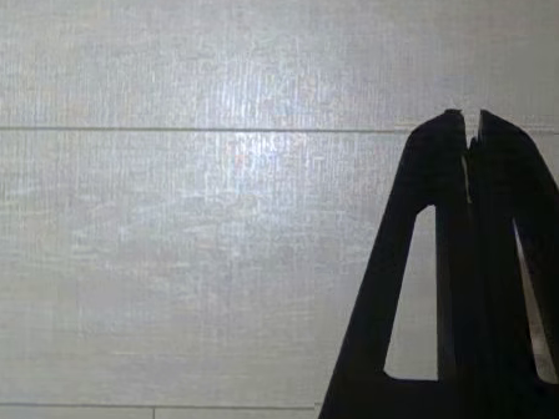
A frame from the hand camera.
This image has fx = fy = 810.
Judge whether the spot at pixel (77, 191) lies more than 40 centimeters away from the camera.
Yep.
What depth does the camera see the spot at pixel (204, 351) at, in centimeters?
Roughly 59.0 centimeters from the viewpoint.
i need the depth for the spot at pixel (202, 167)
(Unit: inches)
That's 23.0 inches.
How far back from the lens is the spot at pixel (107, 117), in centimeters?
59.2 centimeters from the camera.
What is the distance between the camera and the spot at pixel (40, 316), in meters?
Depth: 0.606 meters.
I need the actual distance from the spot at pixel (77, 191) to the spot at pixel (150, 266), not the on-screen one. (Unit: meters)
Approximately 0.074 meters.
